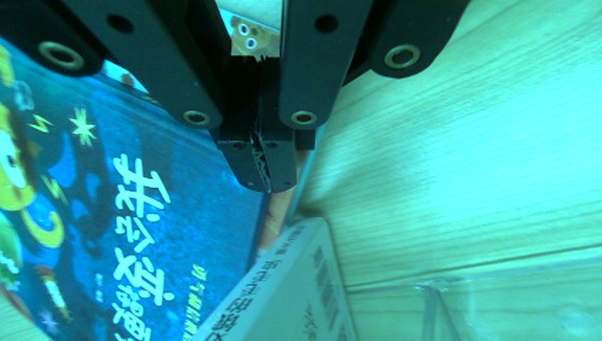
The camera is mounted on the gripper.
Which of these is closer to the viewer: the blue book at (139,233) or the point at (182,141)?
the point at (182,141)

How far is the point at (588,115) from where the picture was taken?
approx. 0.090 m

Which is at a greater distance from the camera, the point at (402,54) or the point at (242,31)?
the point at (242,31)

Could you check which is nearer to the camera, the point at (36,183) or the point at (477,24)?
the point at (477,24)

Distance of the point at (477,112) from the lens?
approx. 0.102 m

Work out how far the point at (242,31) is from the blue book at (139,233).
approx. 0.117 m

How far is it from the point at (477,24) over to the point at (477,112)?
approx. 0.027 m

